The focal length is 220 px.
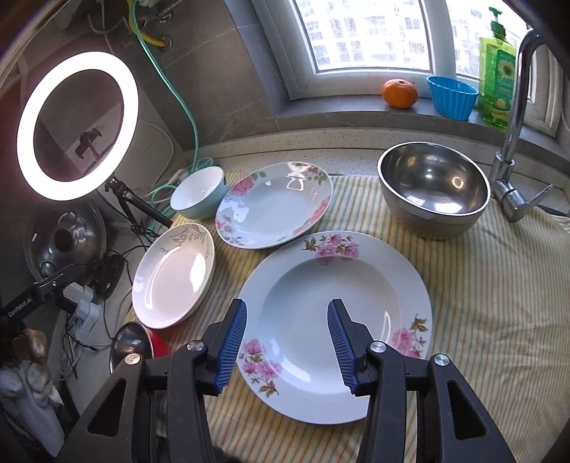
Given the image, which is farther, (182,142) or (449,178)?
(182,142)

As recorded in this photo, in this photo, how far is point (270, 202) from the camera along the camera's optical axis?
13.84 inches

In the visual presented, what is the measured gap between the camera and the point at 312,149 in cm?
46.9

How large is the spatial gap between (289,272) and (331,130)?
0.34 m

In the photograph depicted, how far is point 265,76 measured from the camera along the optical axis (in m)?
0.37

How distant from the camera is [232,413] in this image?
0.19 metres

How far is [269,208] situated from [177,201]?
0.17m

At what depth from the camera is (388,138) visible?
1.234ft

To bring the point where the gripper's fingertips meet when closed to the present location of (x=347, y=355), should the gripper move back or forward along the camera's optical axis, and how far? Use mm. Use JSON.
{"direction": "back", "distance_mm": 54}

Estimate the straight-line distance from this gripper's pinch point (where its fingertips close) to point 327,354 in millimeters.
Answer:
102

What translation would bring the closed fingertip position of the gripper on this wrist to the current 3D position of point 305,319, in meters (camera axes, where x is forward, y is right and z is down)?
(0.092, 0.019, 0.039)

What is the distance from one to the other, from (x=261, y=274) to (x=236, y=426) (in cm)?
18.6

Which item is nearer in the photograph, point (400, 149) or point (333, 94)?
point (400, 149)

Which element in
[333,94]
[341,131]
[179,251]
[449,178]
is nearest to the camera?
[449,178]

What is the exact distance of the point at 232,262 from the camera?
306 millimetres

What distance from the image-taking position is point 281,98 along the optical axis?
1.470ft

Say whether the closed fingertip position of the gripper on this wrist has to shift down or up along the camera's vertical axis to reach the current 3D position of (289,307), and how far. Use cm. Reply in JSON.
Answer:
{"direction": "down", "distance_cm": 2.9}

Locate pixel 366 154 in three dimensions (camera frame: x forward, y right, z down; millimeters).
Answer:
(410, 168, -196)

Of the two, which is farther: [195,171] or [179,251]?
[195,171]

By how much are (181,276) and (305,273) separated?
20.8cm

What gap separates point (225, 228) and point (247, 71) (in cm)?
34.4

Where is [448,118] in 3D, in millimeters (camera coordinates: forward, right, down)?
(287, 318, -255)

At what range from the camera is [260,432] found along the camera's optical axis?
0.567 ft

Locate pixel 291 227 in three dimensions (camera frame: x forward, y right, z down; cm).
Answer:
(30.9, 0.7, -2.8)

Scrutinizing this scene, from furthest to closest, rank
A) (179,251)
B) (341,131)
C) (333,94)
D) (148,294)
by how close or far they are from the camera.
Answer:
1. (333,94)
2. (341,131)
3. (179,251)
4. (148,294)

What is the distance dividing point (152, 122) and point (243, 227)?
50.2 centimetres

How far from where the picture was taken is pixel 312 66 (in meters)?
0.40
